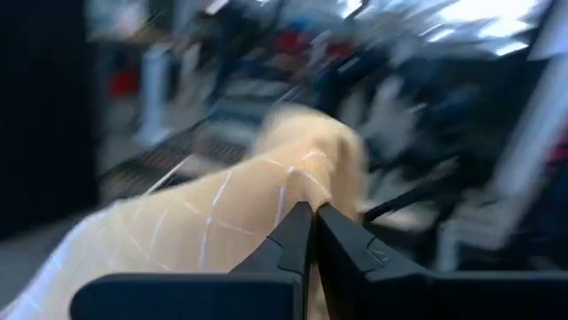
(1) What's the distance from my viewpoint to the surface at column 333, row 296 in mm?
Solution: I'd estimate 79 mm.
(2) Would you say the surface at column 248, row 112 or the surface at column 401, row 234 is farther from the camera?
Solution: The surface at column 248, row 112 lies farther out.
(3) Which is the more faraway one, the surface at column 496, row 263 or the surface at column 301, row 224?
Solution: The surface at column 496, row 263 is the more distant one.
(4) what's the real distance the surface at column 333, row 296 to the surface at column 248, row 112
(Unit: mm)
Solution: roughly 1123 mm
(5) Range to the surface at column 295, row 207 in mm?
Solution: Depth: 99 mm.
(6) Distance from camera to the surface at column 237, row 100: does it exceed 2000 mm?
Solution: No
